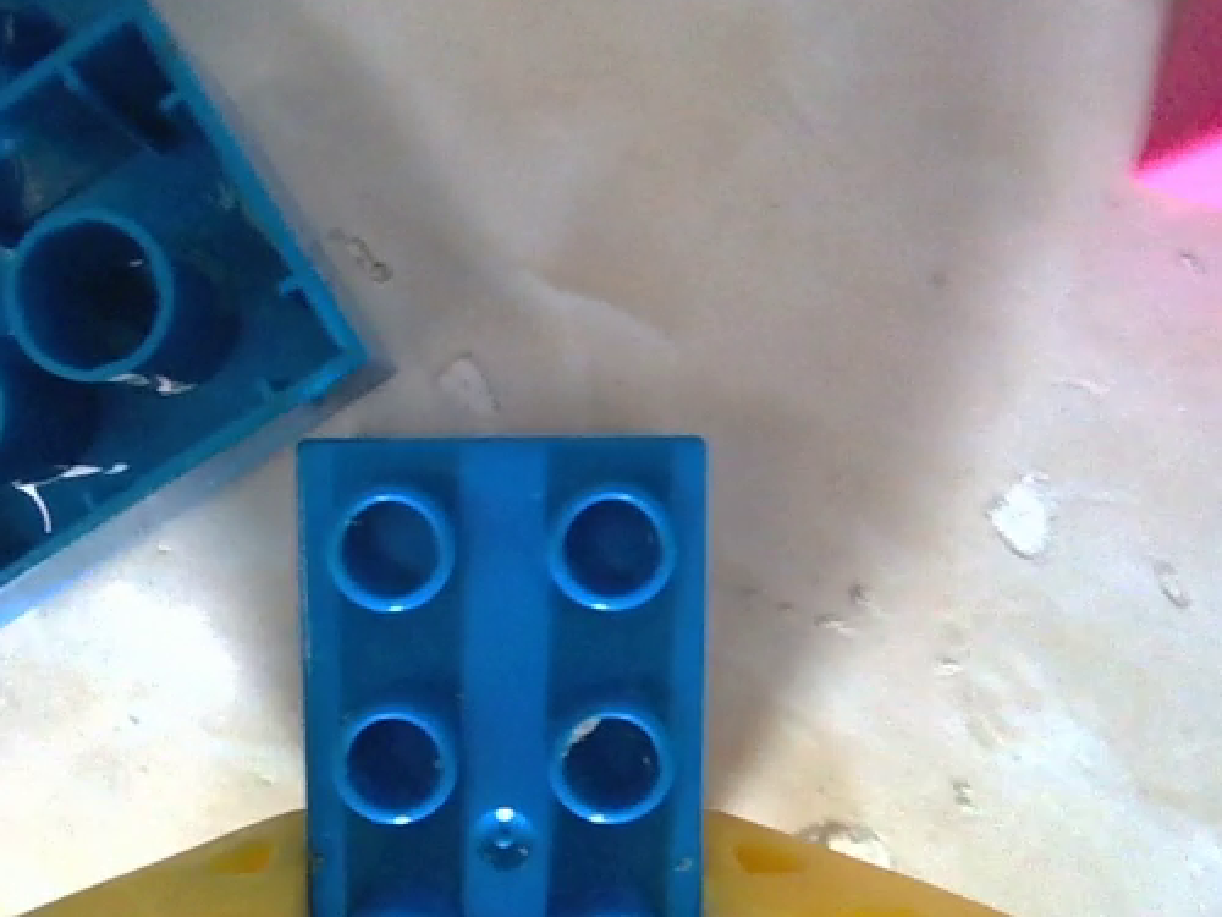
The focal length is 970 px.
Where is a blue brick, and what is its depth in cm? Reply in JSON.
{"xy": [509, 588], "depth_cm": 7.2}
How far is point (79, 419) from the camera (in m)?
0.087
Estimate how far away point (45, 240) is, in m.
0.073
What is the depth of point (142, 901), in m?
0.072
